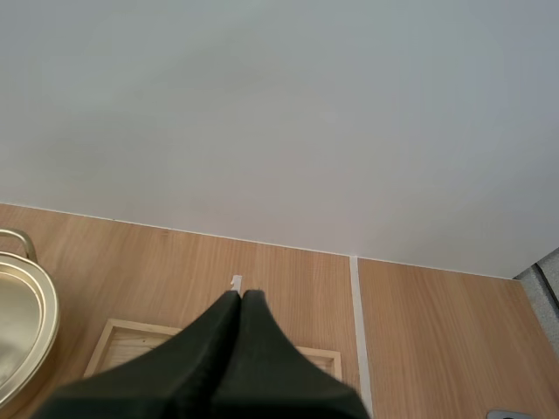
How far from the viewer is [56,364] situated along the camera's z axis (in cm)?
34.9

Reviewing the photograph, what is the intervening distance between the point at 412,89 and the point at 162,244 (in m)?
0.360

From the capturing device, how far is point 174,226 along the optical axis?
18.90 inches

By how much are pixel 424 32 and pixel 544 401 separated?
44.6 centimetres

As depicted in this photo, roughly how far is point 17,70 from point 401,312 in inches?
19.69

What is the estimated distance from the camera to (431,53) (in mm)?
264

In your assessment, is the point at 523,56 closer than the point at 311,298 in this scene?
Yes

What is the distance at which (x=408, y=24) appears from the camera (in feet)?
0.814

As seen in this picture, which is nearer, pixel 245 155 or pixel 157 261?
pixel 245 155

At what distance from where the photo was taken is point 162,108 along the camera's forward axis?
0.324m

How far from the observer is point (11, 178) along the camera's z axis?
42.4cm

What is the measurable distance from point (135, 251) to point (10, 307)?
0.155m

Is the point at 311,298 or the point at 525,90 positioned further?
the point at 311,298

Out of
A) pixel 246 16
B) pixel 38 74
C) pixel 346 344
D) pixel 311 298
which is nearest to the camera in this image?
pixel 246 16

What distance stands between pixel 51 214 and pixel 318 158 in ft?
1.253

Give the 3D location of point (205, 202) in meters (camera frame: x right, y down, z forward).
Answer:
(-0.097, -0.014, 0.432)

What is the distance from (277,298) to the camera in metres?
0.439

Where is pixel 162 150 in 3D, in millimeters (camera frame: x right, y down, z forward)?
(-129, -68, 368)

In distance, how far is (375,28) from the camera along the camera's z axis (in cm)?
25.3

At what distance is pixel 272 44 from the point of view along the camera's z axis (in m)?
0.268

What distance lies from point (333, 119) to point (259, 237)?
22.2 cm

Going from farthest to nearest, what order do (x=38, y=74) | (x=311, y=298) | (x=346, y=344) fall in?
(x=311, y=298) > (x=346, y=344) > (x=38, y=74)

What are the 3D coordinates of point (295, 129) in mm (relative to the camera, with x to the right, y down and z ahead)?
(14, -82, 331)
